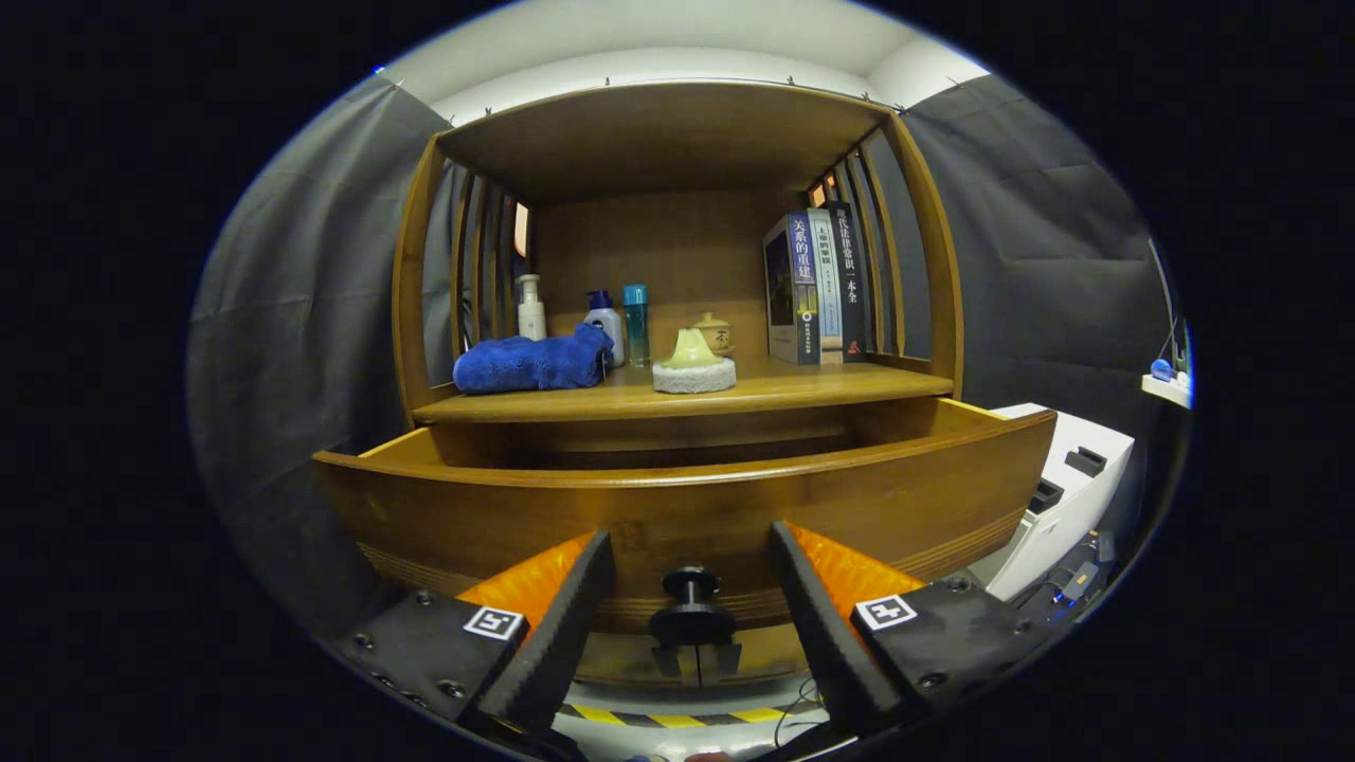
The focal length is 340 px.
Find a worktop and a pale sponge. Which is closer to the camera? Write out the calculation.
Worktop: at (826, 394), depth ≈ 27.2 cm
Pale sponge: at (692, 367), depth ≈ 31.0 cm
Compare the depths: 27.2 < 31.0
Closer to the camera: worktop
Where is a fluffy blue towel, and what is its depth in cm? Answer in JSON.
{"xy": [531, 363], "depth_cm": 35.0}
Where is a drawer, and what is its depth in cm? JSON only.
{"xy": [688, 508], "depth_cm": 14.2}
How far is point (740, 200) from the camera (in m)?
0.590
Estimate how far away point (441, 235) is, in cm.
87.7
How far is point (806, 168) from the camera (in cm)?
46.2
